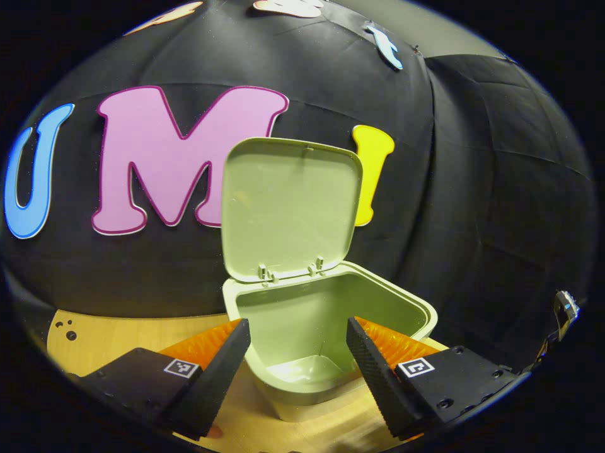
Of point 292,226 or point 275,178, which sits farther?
point 292,226

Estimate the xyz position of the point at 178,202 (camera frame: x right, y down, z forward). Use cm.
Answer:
(-21.1, -4.9, 29.6)

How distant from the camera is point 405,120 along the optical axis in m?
0.49

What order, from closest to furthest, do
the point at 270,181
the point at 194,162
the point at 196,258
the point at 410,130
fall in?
the point at 270,181 < the point at 194,162 < the point at 196,258 < the point at 410,130

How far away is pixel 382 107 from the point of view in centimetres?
43.5

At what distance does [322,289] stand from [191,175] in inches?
12.01

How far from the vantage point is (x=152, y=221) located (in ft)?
0.93

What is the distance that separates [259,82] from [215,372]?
1.486 feet

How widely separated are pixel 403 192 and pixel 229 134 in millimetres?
520

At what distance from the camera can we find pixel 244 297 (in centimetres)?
23.0

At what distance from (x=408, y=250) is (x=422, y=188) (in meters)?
0.27

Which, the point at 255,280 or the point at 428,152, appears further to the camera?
the point at 428,152

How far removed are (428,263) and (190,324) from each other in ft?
2.62

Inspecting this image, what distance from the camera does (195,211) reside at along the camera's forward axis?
1.042 feet

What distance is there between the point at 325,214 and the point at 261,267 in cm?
11.2

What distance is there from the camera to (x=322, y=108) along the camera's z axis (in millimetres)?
366

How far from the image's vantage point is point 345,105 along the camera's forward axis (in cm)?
38.7

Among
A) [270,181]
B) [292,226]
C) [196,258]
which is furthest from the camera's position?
[196,258]

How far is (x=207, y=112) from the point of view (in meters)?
0.26

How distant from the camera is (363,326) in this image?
12.6cm

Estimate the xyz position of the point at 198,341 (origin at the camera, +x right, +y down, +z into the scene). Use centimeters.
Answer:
(-6.5, 8.3, 9.6)

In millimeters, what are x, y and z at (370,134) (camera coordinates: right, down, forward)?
(174, -267, 444)

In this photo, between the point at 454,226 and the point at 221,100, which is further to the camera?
the point at 454,226
